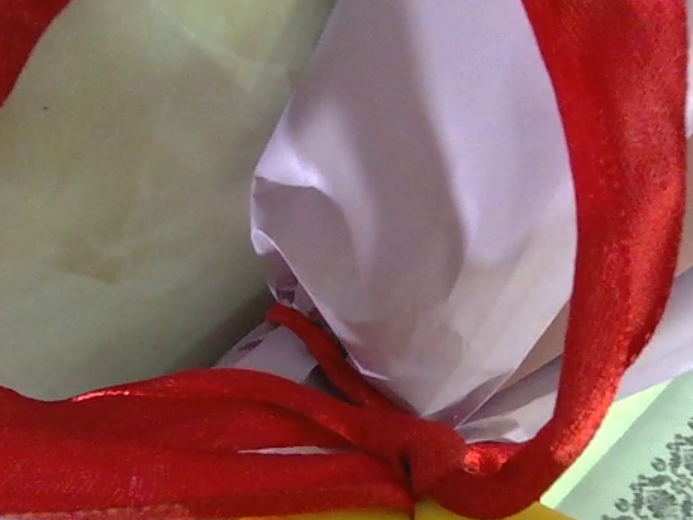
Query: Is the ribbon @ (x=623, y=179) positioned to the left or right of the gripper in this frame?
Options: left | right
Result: right
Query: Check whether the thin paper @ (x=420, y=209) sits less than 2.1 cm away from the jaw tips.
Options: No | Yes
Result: No
